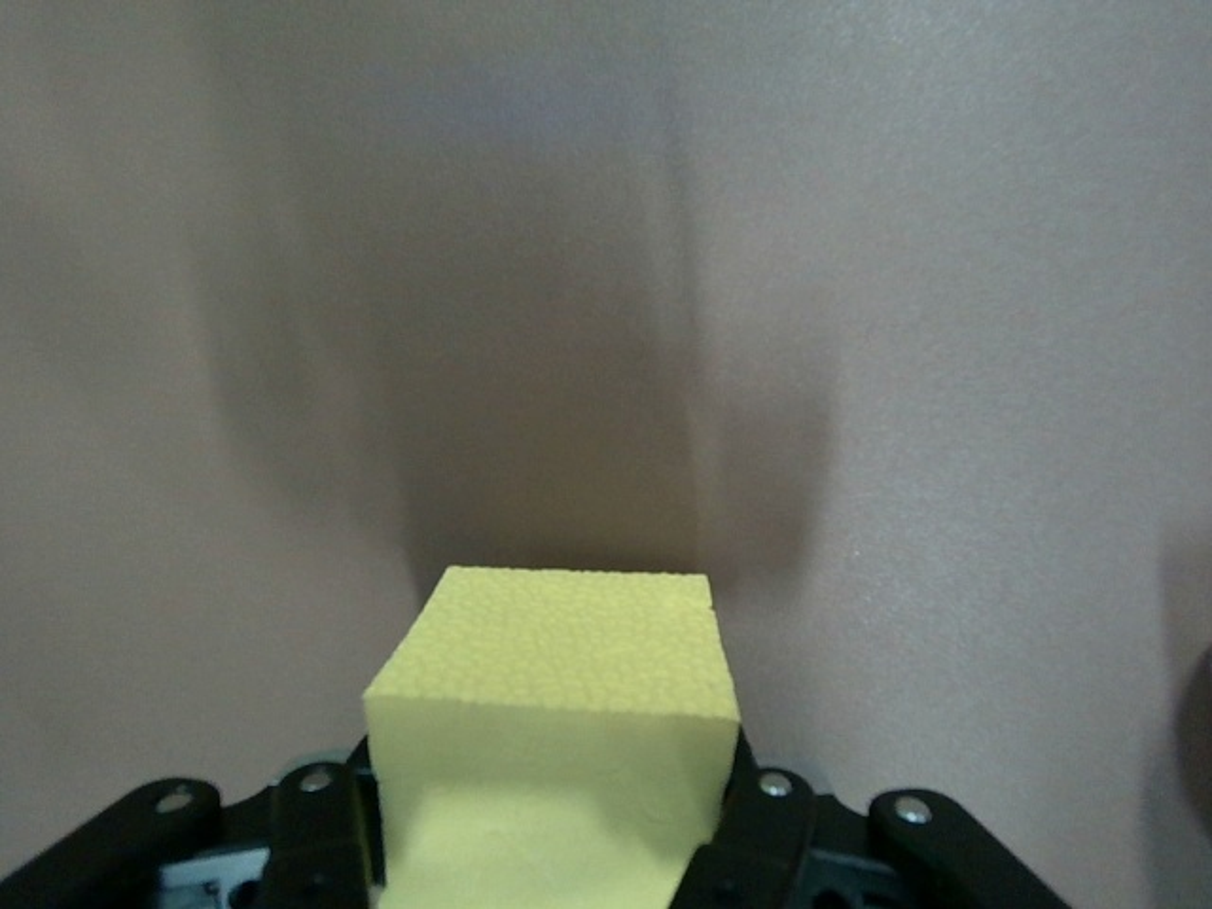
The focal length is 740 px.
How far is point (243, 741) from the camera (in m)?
0.21
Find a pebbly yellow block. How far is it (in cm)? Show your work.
Position in the image: (553, 709)
Edge pixels: (370, 738), (735, 738)
Size in the image = 735 − 370 = 365 px
Physical size ≈ 5.7 cm
Distance from the camera = focal length × physical size ÷ size in the image = 740 × 5.7 ÷ 365 = 11.6 cm
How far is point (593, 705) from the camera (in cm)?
11.3
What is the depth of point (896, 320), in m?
0.15
